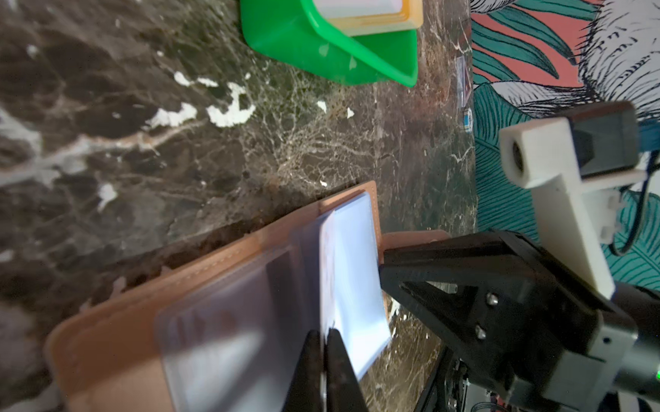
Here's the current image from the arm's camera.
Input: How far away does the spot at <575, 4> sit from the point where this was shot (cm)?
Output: 46.7 centimeters.
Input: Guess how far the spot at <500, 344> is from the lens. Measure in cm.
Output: 14.9 centimeters.
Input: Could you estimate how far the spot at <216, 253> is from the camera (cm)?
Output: 8.8 centimeters.
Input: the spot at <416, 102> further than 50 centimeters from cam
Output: No.
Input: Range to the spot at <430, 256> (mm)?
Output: 172 millimeters.
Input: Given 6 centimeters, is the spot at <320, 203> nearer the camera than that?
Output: No.
